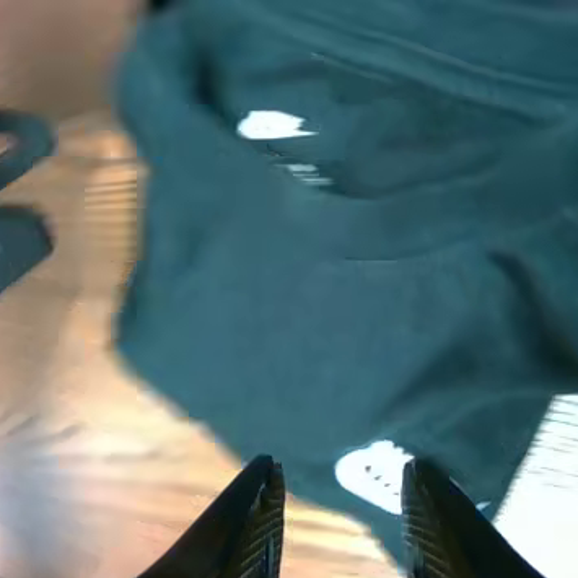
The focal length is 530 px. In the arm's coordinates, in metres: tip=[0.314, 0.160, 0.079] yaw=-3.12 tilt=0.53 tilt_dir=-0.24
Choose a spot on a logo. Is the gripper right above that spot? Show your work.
Logo: pixel (370, 472)
Where the gripper would land: (472, 338)
Error right in the picture: about -0.033 m
Error up in the picture: about -0.059 m
Picture right, in the arm's axes = (cos(yaw), sin(yaw)) = (cos(-3.12), sin(-3.12)) = (-1.000, -0.022)
Picture up, in the arm's axes = (-sin(yaw), cos(yaw)) = (0.022, -1.000)
Move = error right * picture right + error up * picture up = -0.033 * (-1.000, -0.022) + (-0.059) * (0.022, -1.000) = (0.032, 0.060) m
Target = tip + move = (0.314, 0.160) + (0.032, 0.060) = (0.346, 0.220) m
Length of the move = sqrt(0.032^2 + 0.060^2) = 0.068 m
Lined up (within 0.02 m)? 0.068 >= 0.02, so no
